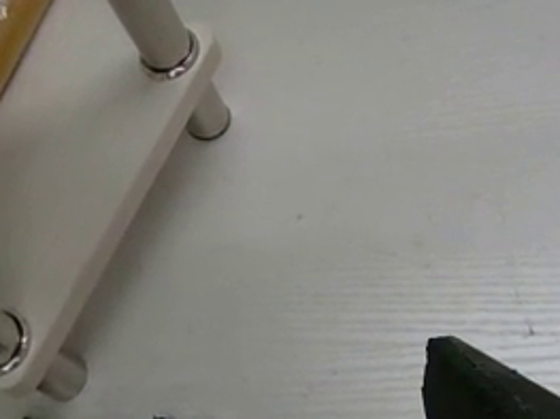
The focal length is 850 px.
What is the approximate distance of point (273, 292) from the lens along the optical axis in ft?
1.35

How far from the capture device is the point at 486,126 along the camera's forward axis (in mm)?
429

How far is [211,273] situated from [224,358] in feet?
0.15

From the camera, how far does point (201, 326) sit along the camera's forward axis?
16.18 inches

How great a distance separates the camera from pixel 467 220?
0.41 metres

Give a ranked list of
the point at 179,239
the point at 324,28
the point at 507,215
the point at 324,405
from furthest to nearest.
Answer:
the point at 324,28, the point at 179,239, the point at 507,215, the point at 324,405

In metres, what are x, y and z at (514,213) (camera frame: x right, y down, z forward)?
(0.109, 0.002, 0.406)

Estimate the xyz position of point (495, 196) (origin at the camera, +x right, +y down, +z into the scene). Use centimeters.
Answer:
(10.2, -0.6, 41.1)

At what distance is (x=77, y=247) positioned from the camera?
36.7cm

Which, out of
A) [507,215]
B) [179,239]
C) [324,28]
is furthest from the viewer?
[324,28]

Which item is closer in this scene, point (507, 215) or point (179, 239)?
point (507, 215)

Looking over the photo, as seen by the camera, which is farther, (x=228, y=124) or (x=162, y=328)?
(x=228, y=124)

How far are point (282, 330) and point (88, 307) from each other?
104 mm

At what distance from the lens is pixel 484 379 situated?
0.389 feet

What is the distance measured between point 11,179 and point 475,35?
25.0 centimetres

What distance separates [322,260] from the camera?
41.4 centimetres

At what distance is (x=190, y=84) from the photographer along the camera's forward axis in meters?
0.40

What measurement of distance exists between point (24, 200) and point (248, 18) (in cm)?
18.2

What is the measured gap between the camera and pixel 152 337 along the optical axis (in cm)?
41.4

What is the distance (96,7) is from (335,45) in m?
0.13

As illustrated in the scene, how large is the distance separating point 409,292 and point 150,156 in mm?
136

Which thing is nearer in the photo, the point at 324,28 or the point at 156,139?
the point at 156,139

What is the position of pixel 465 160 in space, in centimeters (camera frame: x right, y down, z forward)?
(9.0, -2.4, 42.3)
